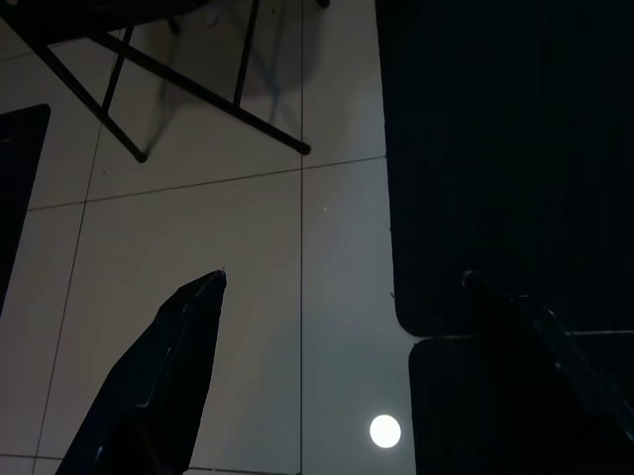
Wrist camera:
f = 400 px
Question: Could you figure out which of pixel (383, 201) and pixel (407, 428) is farther away?
1: pixel (407, 428)
2: pixel (383, 201)
Answer: 2: pixel (383, 201)

Question: Could you figure out which of pixel (428, 248) and pixel (544, 330) is farther away?
1: pixel (544, 330)
2: pixel (428, 248)
Answer: 2: pixel (428, 248)

Question: Could you figure out which of pixel (330, 427) and pixel (281, 85) is farther away?
1: pixel (330, 427)
2: pixel (281, 85)
Answer: 2: pixel (281, 85)

Question: From where this photo was taken, how far away is pixel (431, 390)?
1: 26.6 inches
2: 46.5 inches
3: 81.5 inches
Answer: 1: 26.6 inches

Question: Estimate, in the real 3D scene, the distance from pixel (383, 201) to pixel (431, 390).
1: 2.5 inches
2: 8.0 inches
3: 4.5 inches
4: 14.5 inches
Answer: 4: 14.5 inches

